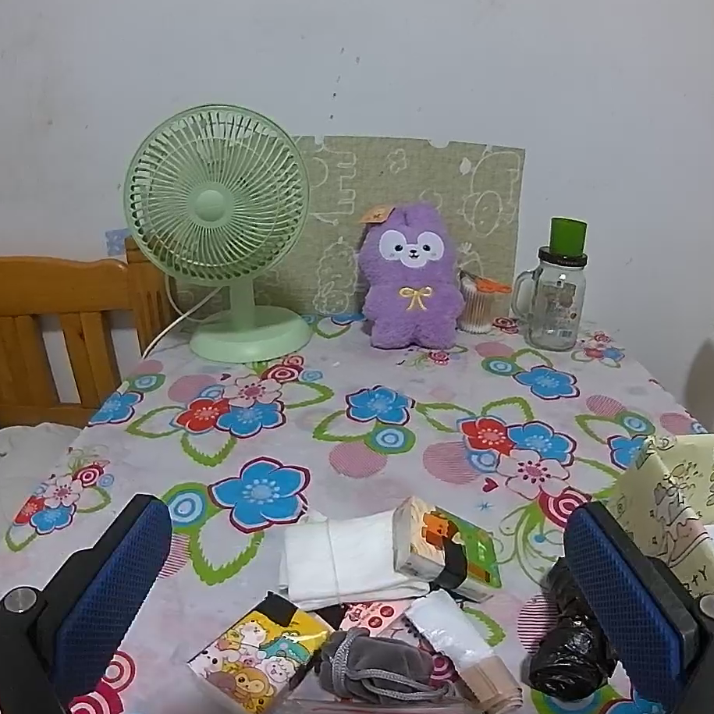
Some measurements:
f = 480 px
Of the green-orange tissue pack located at (x=449, y=549) and the cotton-swab jar located at (x=479, y=307), is the green-orange tissue pack located at (x=449, y=549) the one that isn't nearer the camera? Answer: No
Sliding the cotton-swab jar located at (x=479, y=307) straight sideways out of the frame, which way is the longer trip, left or right? Answer: Left
If you edit the photo so the green-orange tissue pack located at (x=449, y=549) and the cartoon tissue pack located at (x=258, y=660) trade places, would the cartoon tissue pack located at (x=258, y=660) then be on the left or right of the green-orange tissue pack located at (x=449, y=549)? Answer: Right
Relative to the green desk fan located at (x=222, y=237), is steering to the right a move toward or away from it? Answer: Away from
If a bug swapped left and right in a detector, which object would it wrongly call the right one, the green desk fan located at (x=222, y=237) or the cotton-swab jar located at (x=479, y=307)? Answer: The green desk fan
